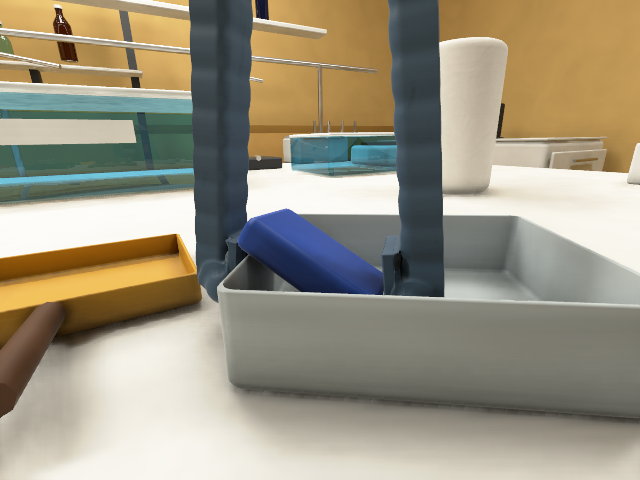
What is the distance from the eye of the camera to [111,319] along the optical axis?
21.9cm

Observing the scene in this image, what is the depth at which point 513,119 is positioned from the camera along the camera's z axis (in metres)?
3.041

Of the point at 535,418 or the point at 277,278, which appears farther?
the point at 277,278

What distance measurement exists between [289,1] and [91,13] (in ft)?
5.229

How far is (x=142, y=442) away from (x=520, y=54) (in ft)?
12.411

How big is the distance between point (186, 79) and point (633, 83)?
3.385m

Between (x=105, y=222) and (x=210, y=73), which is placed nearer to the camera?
(x=210, y=73)

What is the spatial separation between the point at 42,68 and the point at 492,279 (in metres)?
2.715

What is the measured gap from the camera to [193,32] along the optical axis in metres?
0.166

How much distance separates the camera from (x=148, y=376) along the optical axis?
0.171 metres

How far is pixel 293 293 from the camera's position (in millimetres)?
140

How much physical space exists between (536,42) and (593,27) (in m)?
0.410

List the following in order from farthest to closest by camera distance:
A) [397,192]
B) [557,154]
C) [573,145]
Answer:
1. [573,145]
2. [557,154]
3. [397,192]

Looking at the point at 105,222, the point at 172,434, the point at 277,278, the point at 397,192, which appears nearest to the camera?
the point at 172,434

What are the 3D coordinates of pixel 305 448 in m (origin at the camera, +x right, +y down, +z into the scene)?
(-0.006, 0.084, 0.129)

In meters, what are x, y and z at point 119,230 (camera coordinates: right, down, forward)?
(-0.287, -0.014, 0.459)

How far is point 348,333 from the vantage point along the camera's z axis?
0.141 m

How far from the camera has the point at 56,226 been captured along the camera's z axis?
0.488m

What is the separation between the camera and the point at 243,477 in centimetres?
11.8

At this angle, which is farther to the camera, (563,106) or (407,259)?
(563,106)

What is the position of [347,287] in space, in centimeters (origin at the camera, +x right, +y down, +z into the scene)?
(1.5, 2.6, 17.3)

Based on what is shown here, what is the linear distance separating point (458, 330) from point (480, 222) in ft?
0.553

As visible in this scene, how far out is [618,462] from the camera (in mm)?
121
